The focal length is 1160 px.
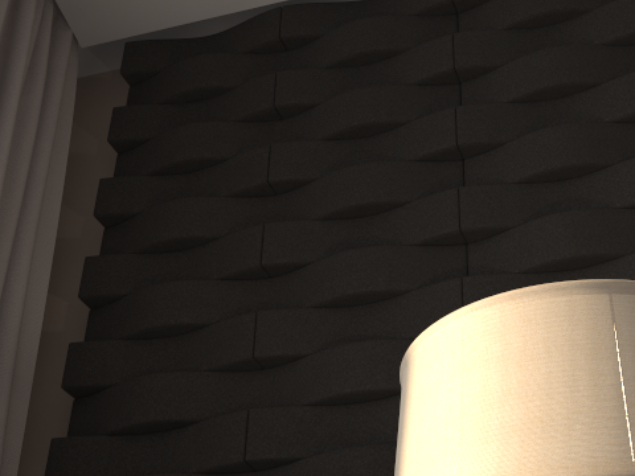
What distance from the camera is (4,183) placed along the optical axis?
7.93 feet

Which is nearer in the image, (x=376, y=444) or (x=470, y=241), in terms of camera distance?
(x=376, y=444)

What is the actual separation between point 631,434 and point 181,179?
1573 millimetres

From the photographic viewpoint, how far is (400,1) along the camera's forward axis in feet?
8.39

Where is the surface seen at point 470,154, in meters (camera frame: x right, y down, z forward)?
(0.30, -0.17, 2.27)

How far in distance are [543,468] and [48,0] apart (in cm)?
195

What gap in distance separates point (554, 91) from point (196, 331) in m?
0.84

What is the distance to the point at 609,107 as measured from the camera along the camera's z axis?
219 centimetres

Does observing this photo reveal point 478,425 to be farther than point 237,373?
No

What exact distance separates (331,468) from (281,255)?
1.53 feet

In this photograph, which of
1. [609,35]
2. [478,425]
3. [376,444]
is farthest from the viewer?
[609,35]

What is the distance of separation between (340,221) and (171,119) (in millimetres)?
545

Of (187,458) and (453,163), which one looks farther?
(453,163)

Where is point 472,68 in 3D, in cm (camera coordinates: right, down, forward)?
(32, -35, 236)

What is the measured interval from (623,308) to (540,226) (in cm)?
90

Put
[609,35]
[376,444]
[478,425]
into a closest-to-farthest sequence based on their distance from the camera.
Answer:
[478,425] < [376,444] < [609,35]

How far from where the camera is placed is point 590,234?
6.67ft

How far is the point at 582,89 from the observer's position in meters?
2.25

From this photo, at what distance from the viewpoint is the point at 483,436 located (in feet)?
3.80

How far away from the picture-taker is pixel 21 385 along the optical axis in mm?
2325

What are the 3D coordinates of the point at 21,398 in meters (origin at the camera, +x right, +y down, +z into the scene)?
(-0.56, 0.31, 2.31)

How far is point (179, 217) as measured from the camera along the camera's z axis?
241 centimetres

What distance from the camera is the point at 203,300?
7.52 ft
